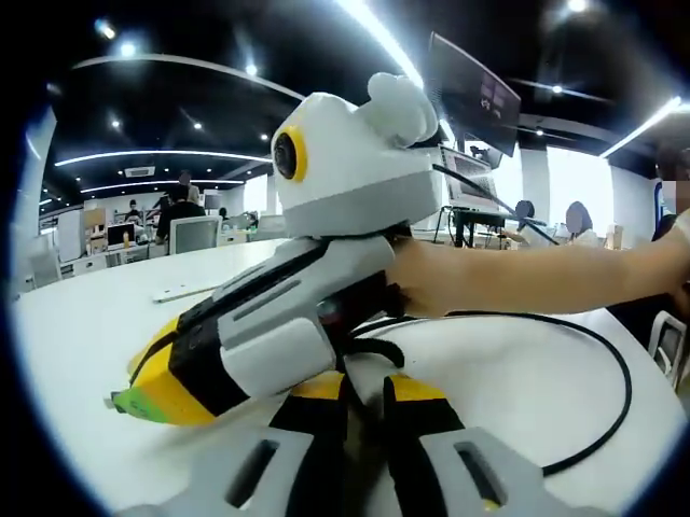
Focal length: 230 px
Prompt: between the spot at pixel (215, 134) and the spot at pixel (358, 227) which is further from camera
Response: The spot at pixel (215, 134).

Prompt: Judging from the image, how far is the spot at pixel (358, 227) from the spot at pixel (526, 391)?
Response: 0.5 feet.

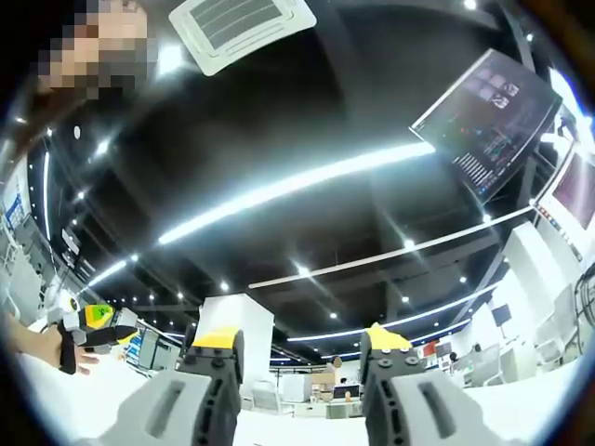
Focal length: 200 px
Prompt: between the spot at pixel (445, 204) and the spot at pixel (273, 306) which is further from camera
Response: The spot at pixel (273, 306).

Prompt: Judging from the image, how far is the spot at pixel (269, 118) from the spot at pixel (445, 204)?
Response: 8.4 feet.

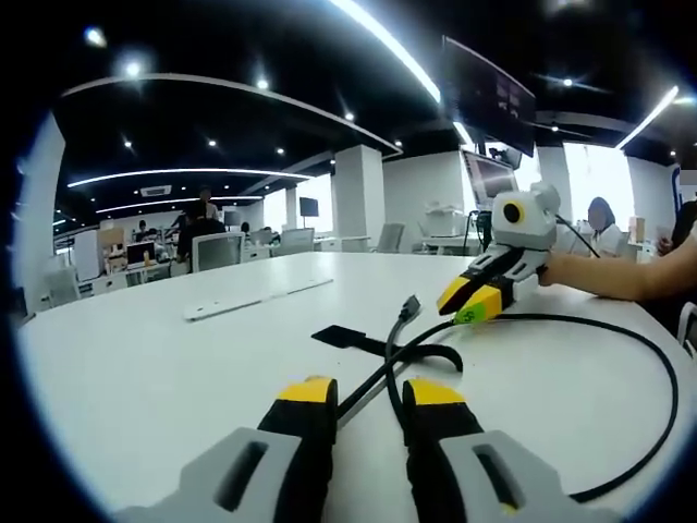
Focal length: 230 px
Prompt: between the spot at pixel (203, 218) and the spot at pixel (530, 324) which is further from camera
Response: The spot at pixel (203, 218).

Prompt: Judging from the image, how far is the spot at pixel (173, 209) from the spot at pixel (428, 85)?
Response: 23.0 feet.

